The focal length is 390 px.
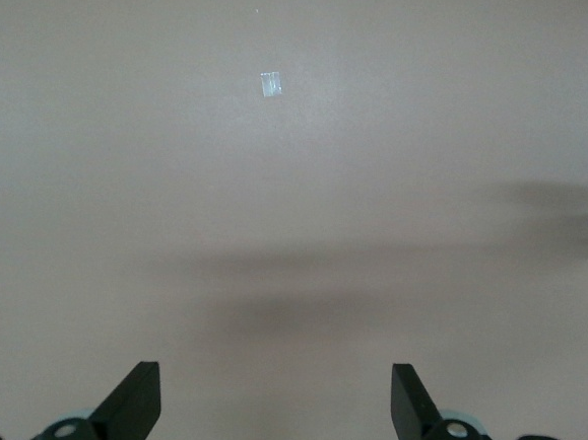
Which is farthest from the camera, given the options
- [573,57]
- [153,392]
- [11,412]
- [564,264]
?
[11,412]

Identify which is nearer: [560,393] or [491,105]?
[491,105]

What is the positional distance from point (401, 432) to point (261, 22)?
50.8 centimetres

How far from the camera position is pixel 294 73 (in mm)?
519

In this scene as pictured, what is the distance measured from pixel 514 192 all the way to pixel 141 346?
57.6 cm

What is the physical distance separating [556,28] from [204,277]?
579 mm

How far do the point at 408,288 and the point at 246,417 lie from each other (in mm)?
312

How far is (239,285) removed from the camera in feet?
1.841

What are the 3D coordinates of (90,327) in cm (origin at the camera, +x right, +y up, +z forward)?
(-29.5, -15.7, 57.2)

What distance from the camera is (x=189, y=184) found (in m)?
0.541

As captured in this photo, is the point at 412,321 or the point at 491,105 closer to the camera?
the point at 491,105

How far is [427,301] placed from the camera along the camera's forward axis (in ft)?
1.844

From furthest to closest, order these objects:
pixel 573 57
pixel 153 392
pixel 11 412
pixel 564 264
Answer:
pixel 11 412, pixel 564 264, pixel 573 57, pixel 153 392

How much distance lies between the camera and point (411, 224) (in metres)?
0.546

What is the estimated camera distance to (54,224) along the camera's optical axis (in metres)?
0.551

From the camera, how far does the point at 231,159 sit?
21.10 inches

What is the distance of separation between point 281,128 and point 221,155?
0.292ft

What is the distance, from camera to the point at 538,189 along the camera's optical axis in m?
0.538

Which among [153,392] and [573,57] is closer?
[153,392]

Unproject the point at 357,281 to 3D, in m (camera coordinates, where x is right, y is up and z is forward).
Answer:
(0.091, -0.087, 0.559)

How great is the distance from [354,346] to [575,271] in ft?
1.101

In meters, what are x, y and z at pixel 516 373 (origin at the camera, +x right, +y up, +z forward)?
(0.333, -0.230, 0.577)

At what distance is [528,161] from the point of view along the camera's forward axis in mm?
532
